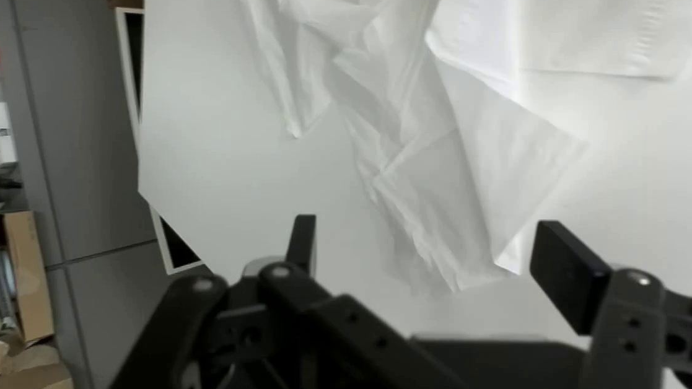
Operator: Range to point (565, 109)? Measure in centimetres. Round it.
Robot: 26 centimetres.
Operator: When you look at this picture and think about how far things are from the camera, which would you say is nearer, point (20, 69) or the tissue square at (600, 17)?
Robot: The tissue square at (600, 17).
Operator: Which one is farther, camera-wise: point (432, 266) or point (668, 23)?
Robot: Point (432, 266).
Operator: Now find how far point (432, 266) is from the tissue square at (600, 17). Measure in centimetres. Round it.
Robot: 20 centimetres.
